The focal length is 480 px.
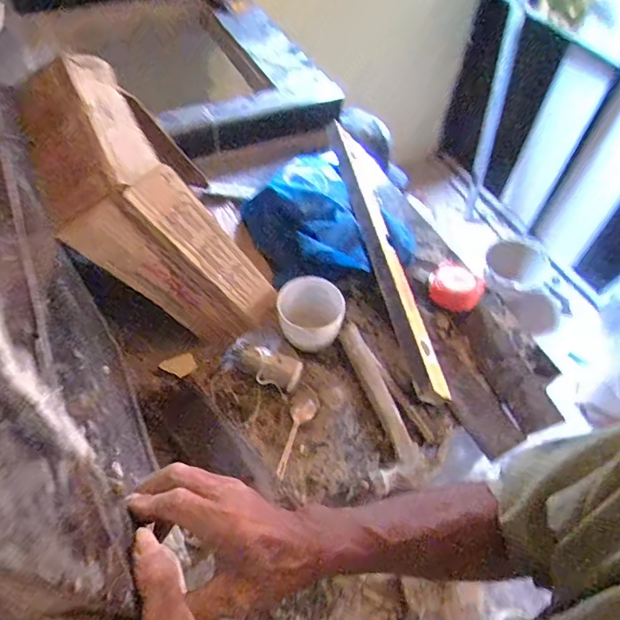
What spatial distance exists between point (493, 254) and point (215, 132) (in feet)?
3.70

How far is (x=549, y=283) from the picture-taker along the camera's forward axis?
181.1cm

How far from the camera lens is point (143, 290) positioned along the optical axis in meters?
0.59

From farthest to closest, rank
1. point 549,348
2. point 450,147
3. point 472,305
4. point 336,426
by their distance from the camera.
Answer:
point 450,147
point 549,348
point 472,305
point 336,426

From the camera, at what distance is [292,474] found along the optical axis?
2.033 feet

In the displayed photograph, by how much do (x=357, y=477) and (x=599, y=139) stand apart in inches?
66.48

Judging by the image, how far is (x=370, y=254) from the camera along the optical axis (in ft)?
2.55

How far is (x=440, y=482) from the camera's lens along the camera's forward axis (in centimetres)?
61.6

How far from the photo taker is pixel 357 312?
2.513 feet

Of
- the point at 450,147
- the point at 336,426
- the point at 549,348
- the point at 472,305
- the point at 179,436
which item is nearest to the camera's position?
the point at 179,436

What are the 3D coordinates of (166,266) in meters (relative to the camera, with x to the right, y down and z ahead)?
(-0.173, -0.052, 0.574)

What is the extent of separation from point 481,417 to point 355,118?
0.84m

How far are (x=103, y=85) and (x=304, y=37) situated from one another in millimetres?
612

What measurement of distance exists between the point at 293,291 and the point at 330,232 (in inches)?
4.79

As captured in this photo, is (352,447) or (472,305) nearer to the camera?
(352,447)

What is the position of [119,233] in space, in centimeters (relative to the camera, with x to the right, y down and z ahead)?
(-20.5, -8.2, 51.4)

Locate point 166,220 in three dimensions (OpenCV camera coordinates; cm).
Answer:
(-15.9, -9.9, 52.7)

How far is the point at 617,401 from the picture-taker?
5.061ft

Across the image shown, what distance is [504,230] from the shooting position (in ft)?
6.61

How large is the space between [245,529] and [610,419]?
1626mm

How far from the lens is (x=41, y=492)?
18.9 cm

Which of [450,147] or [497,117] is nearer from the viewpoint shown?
[497,117]

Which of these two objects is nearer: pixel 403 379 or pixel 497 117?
pixel 403 379
